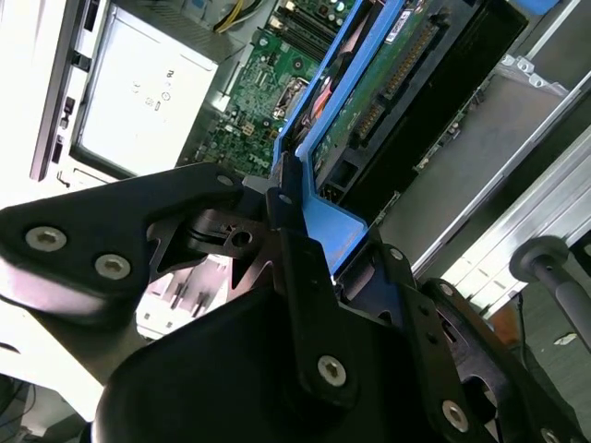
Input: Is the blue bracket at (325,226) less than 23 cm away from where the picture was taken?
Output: Yes.
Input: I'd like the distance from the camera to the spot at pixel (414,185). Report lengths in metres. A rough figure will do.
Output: 0.46 m.
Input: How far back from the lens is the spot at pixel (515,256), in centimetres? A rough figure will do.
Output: 53 cm.
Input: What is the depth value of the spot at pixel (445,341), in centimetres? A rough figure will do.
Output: 9 cm.
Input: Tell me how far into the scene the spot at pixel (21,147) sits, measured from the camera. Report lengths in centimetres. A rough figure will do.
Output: 29 cm.
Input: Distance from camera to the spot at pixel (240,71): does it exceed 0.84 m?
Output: No.
